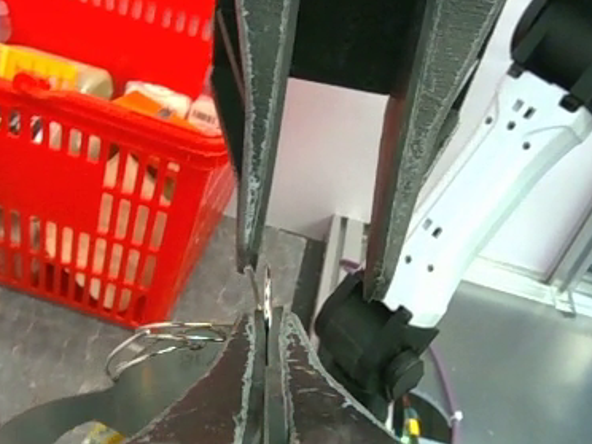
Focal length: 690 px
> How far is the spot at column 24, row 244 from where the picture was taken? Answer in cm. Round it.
59 centimetres.
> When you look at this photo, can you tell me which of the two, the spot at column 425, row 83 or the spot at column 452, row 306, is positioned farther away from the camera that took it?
The spot at column 452, row 306.
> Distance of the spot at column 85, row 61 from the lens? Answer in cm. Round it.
79 centimetres.
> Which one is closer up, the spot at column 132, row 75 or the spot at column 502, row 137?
The spot at column 502, row 137.
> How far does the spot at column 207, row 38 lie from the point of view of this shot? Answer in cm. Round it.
75 centimetres.
